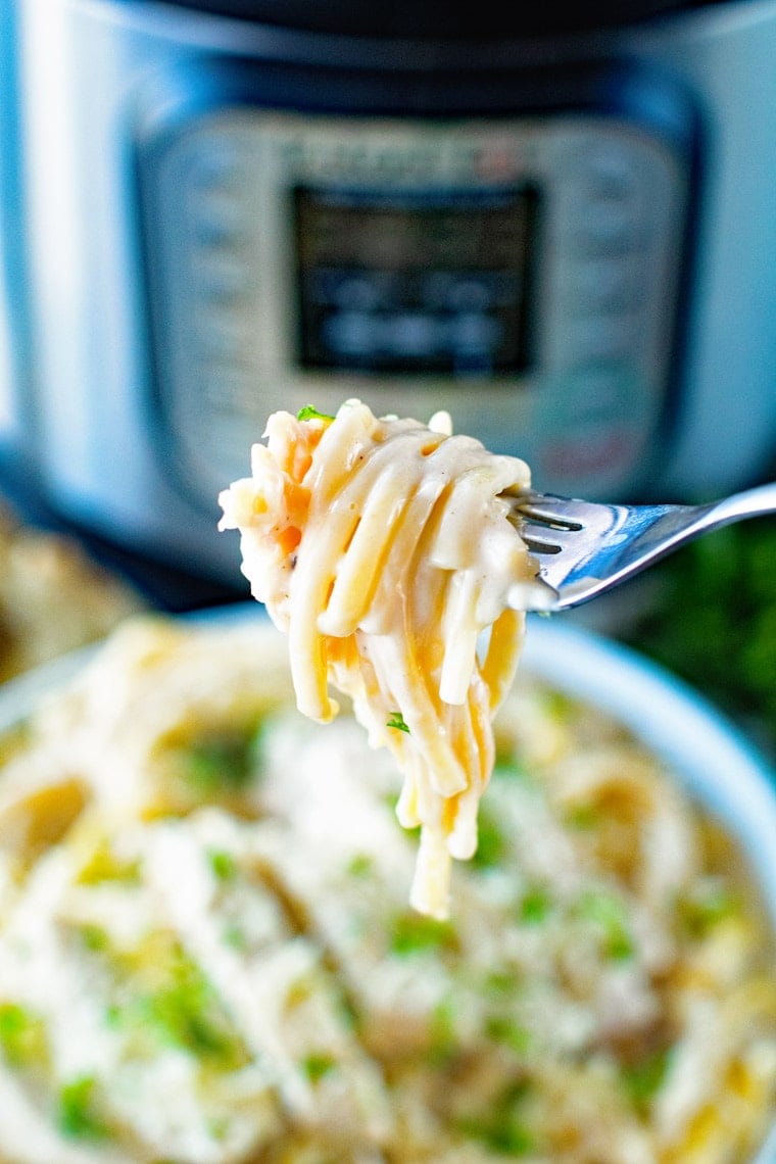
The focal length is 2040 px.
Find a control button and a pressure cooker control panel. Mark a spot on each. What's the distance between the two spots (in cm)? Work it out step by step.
Control button: at (598, 338), depth ≈ 66.7 cm
Pressure cooker control panel: at (415, 283), depth ≈ 64.2 cm
Gap in the image plane ≈ 6.2 cm
Depth gap = 66.7 − 64.2 = 2.5 cm
Total distance = √(gap in the image plane² + depth gap²) = √(6.2² + 2.5²) = 6.7 cm
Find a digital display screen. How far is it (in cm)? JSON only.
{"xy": [415, 279], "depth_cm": 64.1}
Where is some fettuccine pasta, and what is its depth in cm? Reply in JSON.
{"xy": [394, 596], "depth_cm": 45.1}
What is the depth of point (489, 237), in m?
0.64
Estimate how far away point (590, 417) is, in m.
0.69
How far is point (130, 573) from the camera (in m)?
0.76
